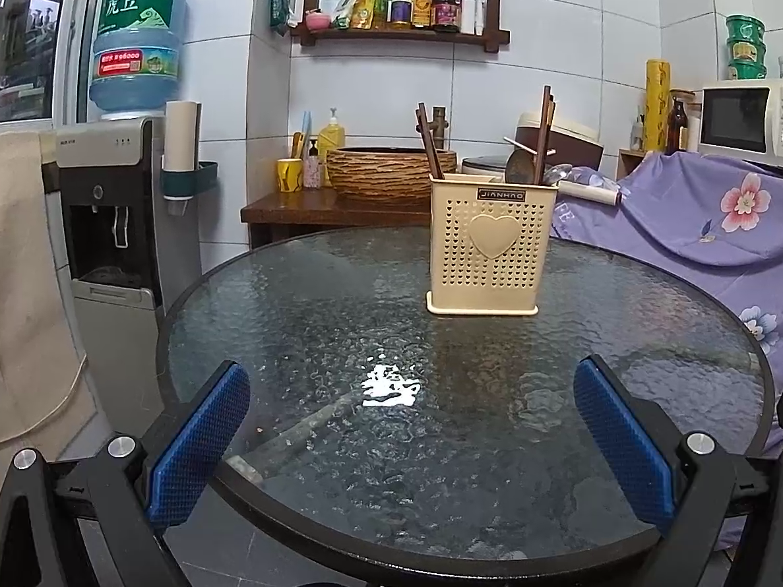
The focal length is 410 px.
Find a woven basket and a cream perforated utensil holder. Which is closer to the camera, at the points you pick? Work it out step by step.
Woven basket: pixel (391, 173), depth ≈ 103.1 cm
Cream perforated utensil holder: pixel (491, 245), depth ≈ 44.2 cm
Comparison: 44.2 < 103.1
Closer to the camera: cream perforated utensil holder
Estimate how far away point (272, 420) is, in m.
0.274
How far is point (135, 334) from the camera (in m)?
0.858
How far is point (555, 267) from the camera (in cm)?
65.6
